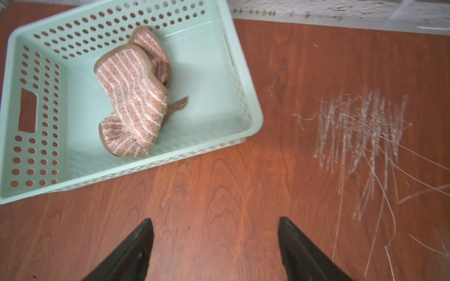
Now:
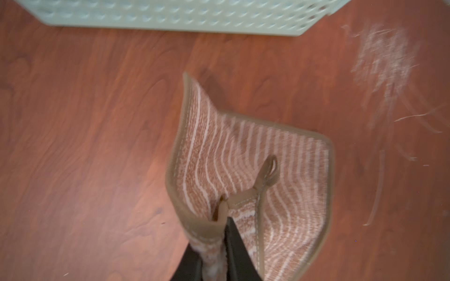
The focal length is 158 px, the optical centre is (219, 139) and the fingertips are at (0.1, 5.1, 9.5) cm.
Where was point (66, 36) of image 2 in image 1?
[78, 193]
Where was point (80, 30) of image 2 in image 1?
[85, 187]
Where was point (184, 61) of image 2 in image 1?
[149, 190]
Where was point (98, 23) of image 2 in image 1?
[92, 183]
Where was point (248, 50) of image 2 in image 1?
[199, 167]
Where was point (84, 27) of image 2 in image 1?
[87, 185]
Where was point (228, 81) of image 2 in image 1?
[184, 198]
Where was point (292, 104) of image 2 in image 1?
[247, 207]
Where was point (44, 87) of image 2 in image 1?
[66, 231]
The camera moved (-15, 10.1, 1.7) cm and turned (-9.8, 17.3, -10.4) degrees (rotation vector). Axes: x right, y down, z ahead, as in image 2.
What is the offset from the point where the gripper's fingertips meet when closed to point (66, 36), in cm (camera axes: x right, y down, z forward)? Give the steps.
Match in image 1: (78, 193)
Lens distortion: small
Without the rotation = (78, 193) rotated by (9.8, -17.3, 10.4) degrees = (-44, 140)
Shift in x = -44 - 66 = -110 px
Pixels from centre = -44 - 219 = -263 px
Depth = (focal length × move right - pixels from centre × move ahead) / shift = (158 × (-15) - (-263) × 1.7) / (-110) = (-2370 - (-447.1)) / (-110) = -1922.9 / (-110) = 17.5 cm
Right of the camera ≈ -17.0 cm
Down from the camera ≈ -10.6 cm
From the fingertips = (right, down, depth) - fingertips = (-17.0, -10.6, 17.5) - (0.1, 5.1, 9.5) = (-17.1, -15.7, 8.0) cm
Between the fingers? no
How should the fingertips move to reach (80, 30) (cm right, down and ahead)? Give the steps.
Match in image 1: (85, 187)
Lens distortion: small
Without the rotation = (85, 187) rotated by (9.8, -17.3, 10.4) degrees = (-30, 133)
Shift in x = -30 - 80 = -110 px
Pixels from centre = -30 - 219 = -249 px
Depth = (focal length × move right - pixels from centre × move ahead) / shift = (158 × (-15) - (-249) × 1.7) / (-110) = (-2370 - (-423.3)) / (-110) = -1946.7 / (-110) = 17.7 cm
Right of the camera ≈ -15.7 cm
Down from the camera ≈ -11.5 cm
From the fingertips = (right, down, depth) - fingertips = (-15.7, -11.5, 17.7) - (0.1, 5.1, 9.5) = (-15.8, -16.6, 8.2) cm
Between the fingers? no
